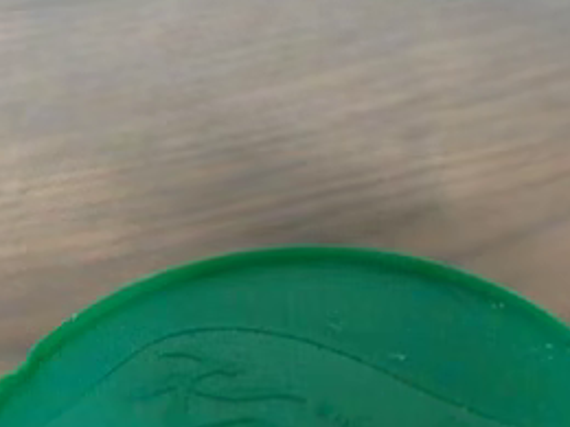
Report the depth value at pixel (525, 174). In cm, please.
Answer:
22.2 centimetres
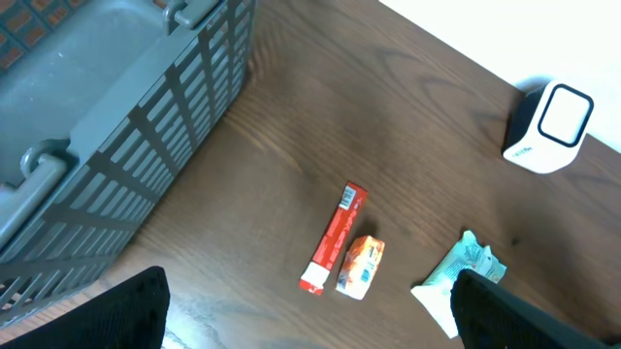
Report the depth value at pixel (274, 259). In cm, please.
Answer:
41.2 centimetres
